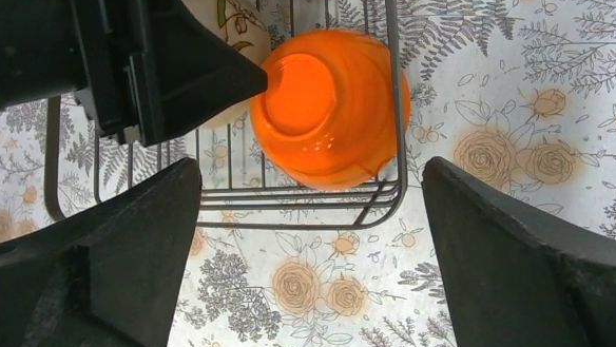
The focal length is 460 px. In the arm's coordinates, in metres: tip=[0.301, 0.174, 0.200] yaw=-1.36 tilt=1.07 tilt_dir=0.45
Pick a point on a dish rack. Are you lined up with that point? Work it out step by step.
Dish rack: pixel (254, 200)
Where the gripper would land if it went straight down: (423, 174)
Offset right in the image ≈ -0.139 m
Offset up in the image ≈ -0.020 m
Image right, in the arm's axes = (cos(yaw), sin(yaw)) = (cos(-1.36), sin(-1.36)) = (0.209, -0.978)
Image up, in the arm's axes = (-sin(yaw), cos(yaw)) = (0.978, 0.209)
Move = offset right * image right + offset up * image up = -0.139 * (0.209, -0.978) + (-0.020) * (0.978, 0.209) = (-0.049, 0.132) m
Target = tip + move = (0.301, 0.174) + (-0.049, 0.132) = (0.252, 0.306) m
Distance to move = sqrt((-0.049)^2 + 0.132^2) = 0.141 m
Lined up (within 0.02 m)? 0.141 >= 0.02, so no
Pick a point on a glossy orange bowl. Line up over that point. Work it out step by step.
Glossy orange bowl: pixel (323, 117)
Where the gripper would land if it went straight down: (423, 174)
Offset right in the image ≈ -0.044 m
Offset up in the image ≈ 0.034 m
Image right, in the arm's axes = (cos(yaw), sin(yaw)) = (cos(-1.36), sin(-1.36)) = (0.209, -0.978)
Image up, in the arm's axes = (-sin(yaw), cos(yaw)) = (0.978, 0.209)
Move = offset right * image right + offset up * image up = -0.044 * (0.209, -0.978) + 0.034 * (0.978, 0.209) = (0.024, 0.050) m
Target = tip + move = (0.301, 0.174) + (0.024, 0.050) = (0.325, 0.224) m
Distance to move = sqrt(0.024^2 + 0.050^2) = 0.055 m
Lined up before the move (within 0.02 m)? 0.055 >= 0.02, so no
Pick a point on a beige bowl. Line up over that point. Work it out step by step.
Beige bowl: pixel (224, 12)
Where the gripper would land if it went straight down: (423, 174)
Offset right in the image ≈ -0.124 m
Offset up in the image ≈ 0.115 m
Image right, in the arm's axes = (cos(yaw), sin(yaw)) = (cos(-1.36), sin(-1.36)) = (0.209, -0.978)
Image up, in the arm's axes = (-sin(yaw), cos(yaw)) = (0.978, 0.209)
Move = offset right * image right + offset up * image up = -0.124 * (0.209, -0.978) + 0.115 * (0.978, 0.209) = (0.087, 0.145) m
Target = tip + move = (0.301, 0.174) + (0.087, 0.145) = (0.388, 0.319) m
Distance to move = sqrt(0.087^2 + 0.145^2) = 0.169 m
Lined up before the move (within 0.02 m)? 0.169 >= 0.02, so no
